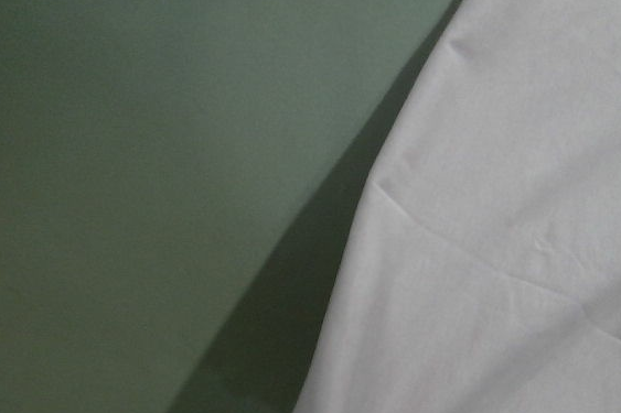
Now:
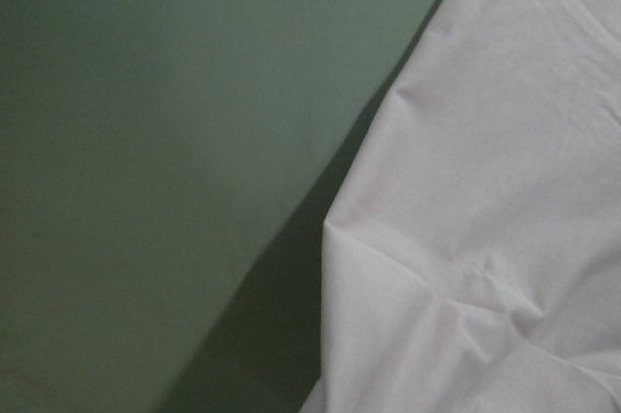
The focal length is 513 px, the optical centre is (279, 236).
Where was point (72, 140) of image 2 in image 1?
[56, 168]
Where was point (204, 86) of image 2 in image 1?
[200, 112]
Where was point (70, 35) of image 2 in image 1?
[56, 56]
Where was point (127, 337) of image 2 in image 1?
[110, 384]
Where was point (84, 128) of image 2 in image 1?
[69, 155]
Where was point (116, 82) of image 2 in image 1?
[105, 106]
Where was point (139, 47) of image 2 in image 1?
[131, 70]
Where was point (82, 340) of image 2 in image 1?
[61, 387]
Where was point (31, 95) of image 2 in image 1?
[13, 119]
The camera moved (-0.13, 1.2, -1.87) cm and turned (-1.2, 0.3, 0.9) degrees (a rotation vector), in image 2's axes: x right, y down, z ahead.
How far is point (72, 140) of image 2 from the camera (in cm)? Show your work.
Same point in image 1: (56, 168)
Lens distortion: small
Without the rotation = (56, 168) rotated by (1.2, -0.3, -0.9) degrees = (51, 160)
Disparity in x = 51 - 72 = -21 px
Pixels from centre = 51 - 279 = -228 px
Depth = (focal length × move right - pixels from centre × move ahead) / disparity = (513 × (-0.13) - (-228) × (-1.87)) / (-21) = (-66.69 - 426.36) / (-21) = -493.05 / (-21) = 23.5 cm
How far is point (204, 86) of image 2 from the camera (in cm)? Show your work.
Same point in image 1: (200, 112)
Lens distortion: small
Without the rotation = (200, 112) rotated by (1.2, -0.3, -0.9) degrees = (195, 102)
Disparity in y = 102 - 86 = 16 px
Pixels from centre = 102 - 236 = -134 px
Depth = (focal length × move down - pixels from centre × move ahead) / disparity = (513 × 1.2 - (-134) × (-1.87)) / 16 = (615.6 - 250.58) / 16 = 365.02 / 16 = 22.8 cm
